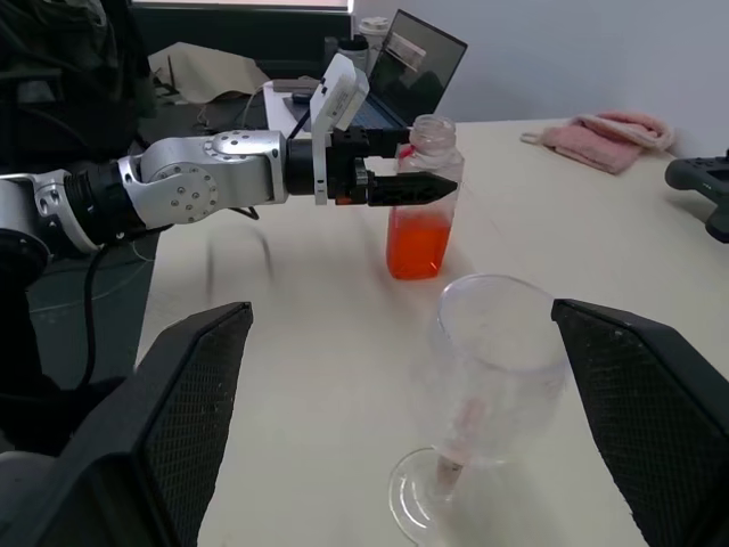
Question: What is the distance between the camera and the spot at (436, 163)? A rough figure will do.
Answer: 38 cm, roughly.

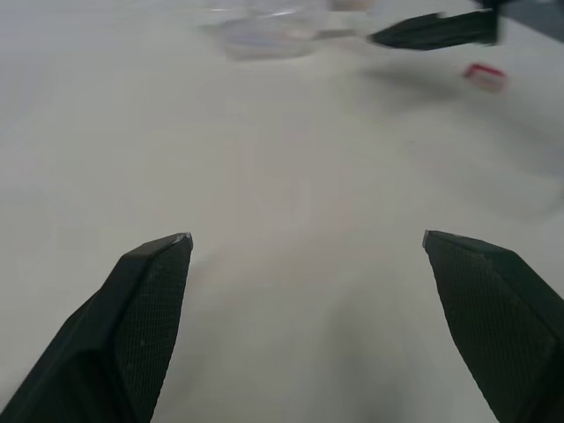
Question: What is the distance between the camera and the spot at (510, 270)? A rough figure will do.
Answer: 7 cm, roughly.

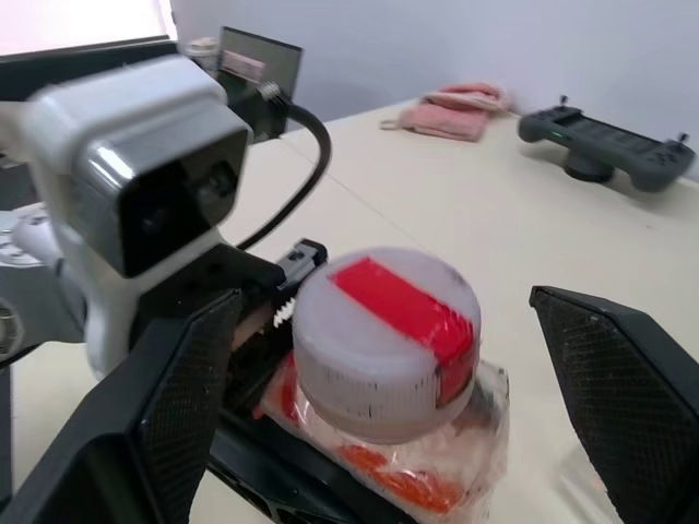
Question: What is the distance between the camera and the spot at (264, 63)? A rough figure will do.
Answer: 95 cm, roughly.

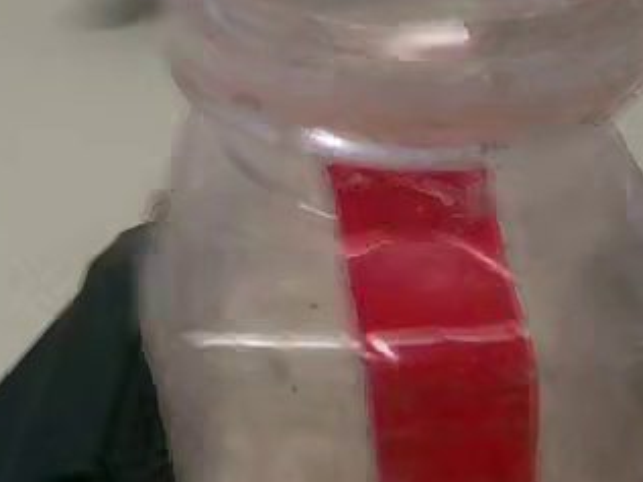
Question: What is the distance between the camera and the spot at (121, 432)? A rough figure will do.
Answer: 6 cm, roughly.

